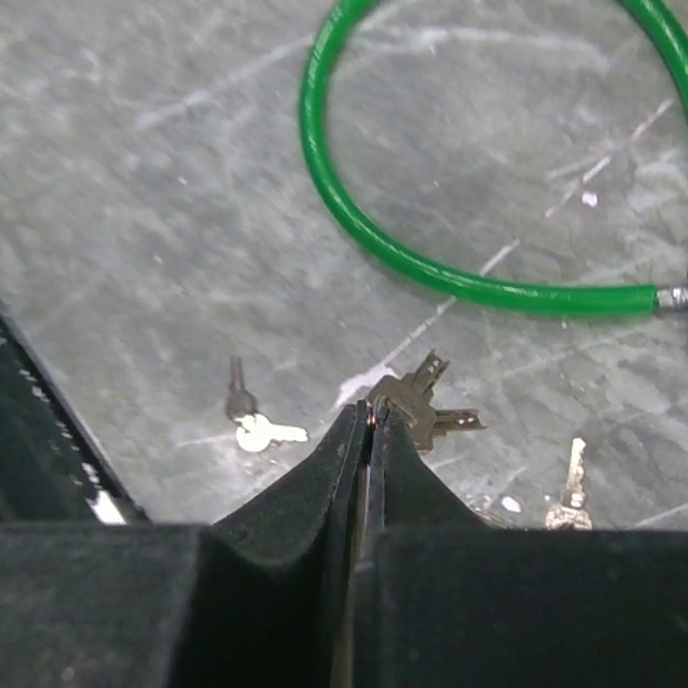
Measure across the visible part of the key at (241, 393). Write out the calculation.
True span ≈ 2.8 cm
Endpoints: (241, 360), (241, 417)
Apparent span = 417 - 360 = 57 px
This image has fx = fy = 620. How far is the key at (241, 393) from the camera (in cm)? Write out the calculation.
Distance = focal length * true span / apparent span = 620 * 2.8 / 57 = 30.5 cm
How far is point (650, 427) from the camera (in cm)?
26.2
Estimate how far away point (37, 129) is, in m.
0.358
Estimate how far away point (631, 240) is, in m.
0.279
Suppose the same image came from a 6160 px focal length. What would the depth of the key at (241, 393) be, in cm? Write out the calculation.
Distance = focal length * true span / apparent span = 6160 * 2.8 / 57 = 302.6 cm
